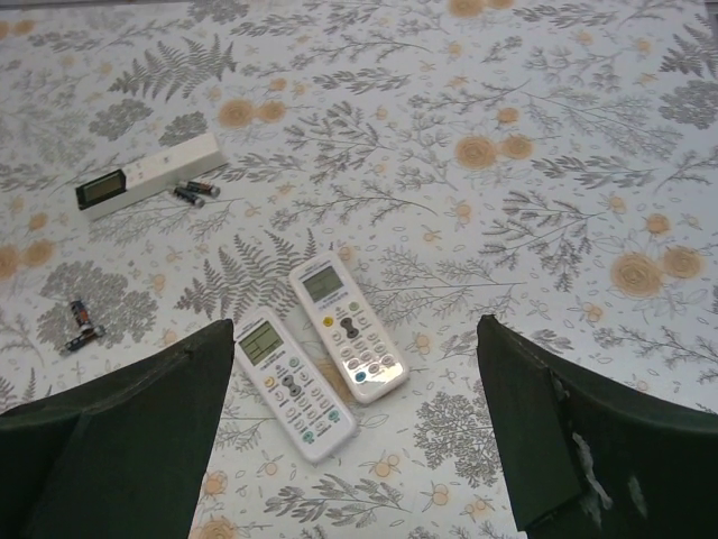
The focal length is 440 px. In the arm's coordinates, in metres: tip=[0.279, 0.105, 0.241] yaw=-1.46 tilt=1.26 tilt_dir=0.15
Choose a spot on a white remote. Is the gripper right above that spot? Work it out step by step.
White remote: at (310, 410)
Going straight down, the gripper lands at: (392, 402)
Error right in the picture ≈ -0.062 m
Error up in the picture ≈ -0.008 m
Picture right, in the arm's axes = (cos(yaw), sin(yaw)) = (cos(-1.46), sin(-1.46)) = (0.111, -0.994)
Picture up, in the arm's axes = (-sin(yaw), cos(yaw)) = (0.994, 0.111)
Move = error right × picture right + error up × picture up = -0.062 × (0.111, -0.994) + (-0.008) × (0.994, 0.111) = (-0.015, 0.061) m
Target = tip + move = (0.279, 0.105) + (-0.015, 0.061) = (0.264, 0.166) m
Length of the move = √((-0.015)² + 0.061²) = 0.063 m
Lined up (within 0.02 m)? 0.063 ≥ 0.02, so no
